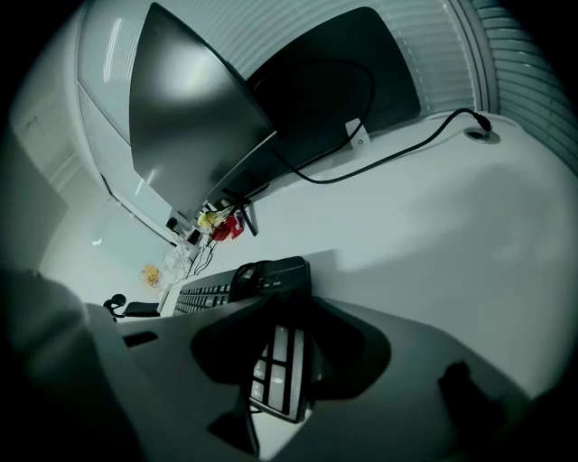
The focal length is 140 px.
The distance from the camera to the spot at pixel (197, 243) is 20.8 inches.
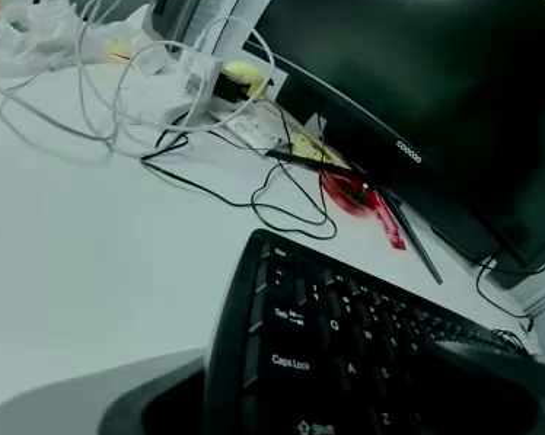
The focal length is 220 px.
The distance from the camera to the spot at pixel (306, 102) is 16.7 inches.
